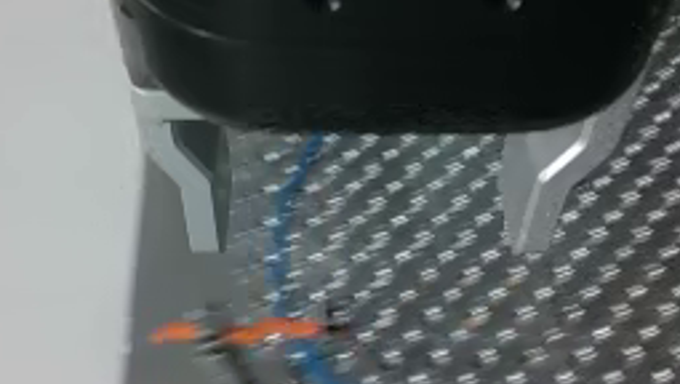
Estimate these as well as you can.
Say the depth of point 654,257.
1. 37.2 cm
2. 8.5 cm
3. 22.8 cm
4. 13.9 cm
1. 37.2 cm
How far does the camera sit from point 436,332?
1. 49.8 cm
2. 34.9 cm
2. 34.9 cm
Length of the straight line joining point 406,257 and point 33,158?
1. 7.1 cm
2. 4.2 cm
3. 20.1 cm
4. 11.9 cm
3. 20.1 cm
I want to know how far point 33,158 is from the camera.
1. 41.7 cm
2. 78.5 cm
1. 41.7 cm
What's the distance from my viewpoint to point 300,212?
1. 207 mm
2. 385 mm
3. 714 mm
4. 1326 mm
2. 385 mm
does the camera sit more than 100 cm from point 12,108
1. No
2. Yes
1. No
